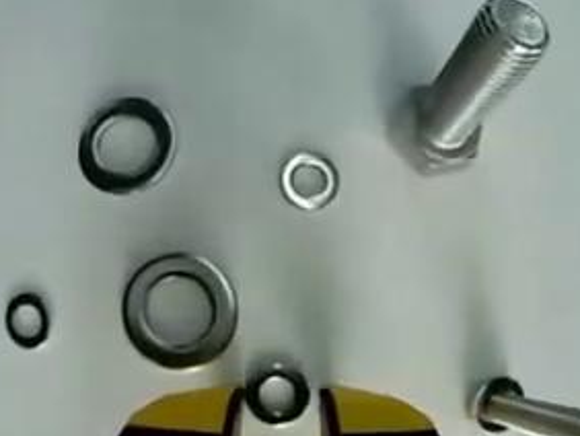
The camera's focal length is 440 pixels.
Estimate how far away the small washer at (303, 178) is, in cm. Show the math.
True span: about 1.9 cm
Edges: (283, 168), (334, 194)
Span in pixels = sqrt((334 - 283)^2 + (194 - 168)^2) = 57 px
Depth = focal length * true span / span in pixels = 440 * 1.9 / 57 = 14.7 cm
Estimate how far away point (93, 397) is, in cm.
12.1
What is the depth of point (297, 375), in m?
0.123
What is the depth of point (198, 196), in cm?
14.0
